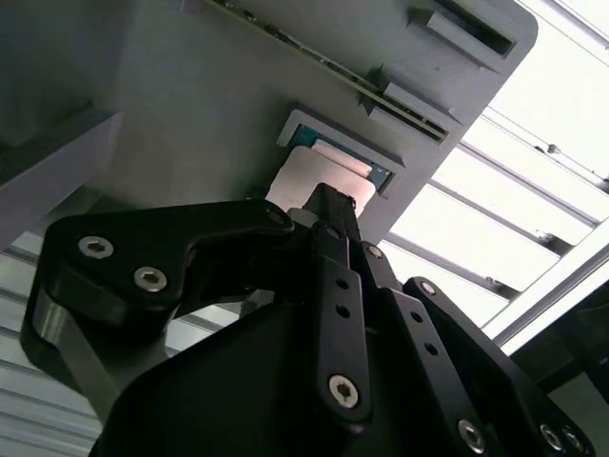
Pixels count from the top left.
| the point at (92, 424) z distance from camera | 12.8 in |
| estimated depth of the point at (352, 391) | 2.5 in |
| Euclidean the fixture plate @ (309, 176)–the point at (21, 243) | 7.0 in |
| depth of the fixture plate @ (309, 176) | 6.6 in |
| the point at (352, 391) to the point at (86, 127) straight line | 5.8 in |
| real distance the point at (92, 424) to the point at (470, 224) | 13.7 in |
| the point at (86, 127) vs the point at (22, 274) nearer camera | The point at (86, 127) |
